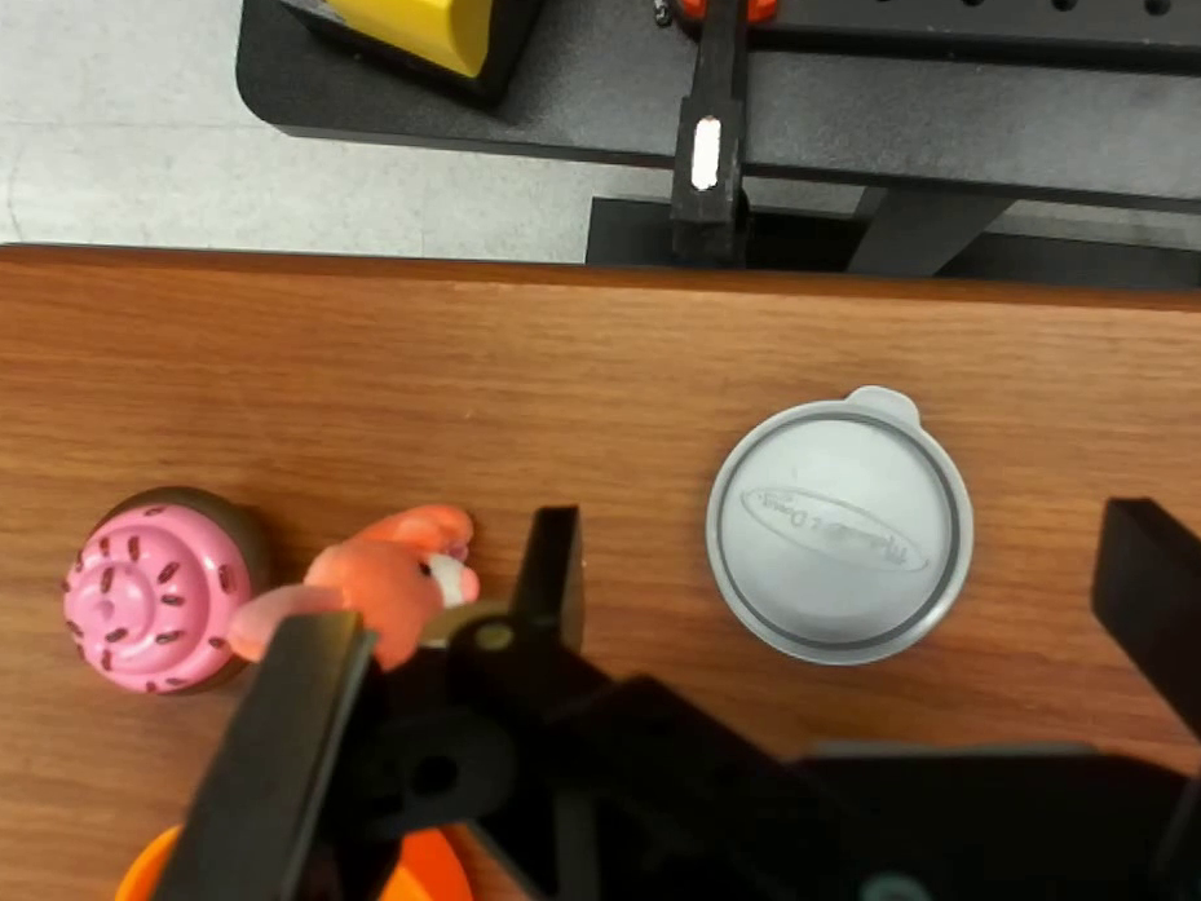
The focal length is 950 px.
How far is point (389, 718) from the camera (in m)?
0.108
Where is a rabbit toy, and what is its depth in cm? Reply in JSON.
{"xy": [388, 583], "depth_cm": 20.4}
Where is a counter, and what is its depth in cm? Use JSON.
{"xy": [572, 358], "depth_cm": 26.1}
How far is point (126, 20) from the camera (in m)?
1.079
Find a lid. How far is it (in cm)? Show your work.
Position in the image: (834, 617)
Opposite edges: (798, 407), (882, 659)
Size in the image = √((882 - 798)² + (659 - 407)²) = 266 px
Physical size ≈ 6.9 cm
Depth = focal length · physical size / size in the image = 950 · 6.9 / 266 = 24.6 cm
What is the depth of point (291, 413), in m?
0.267
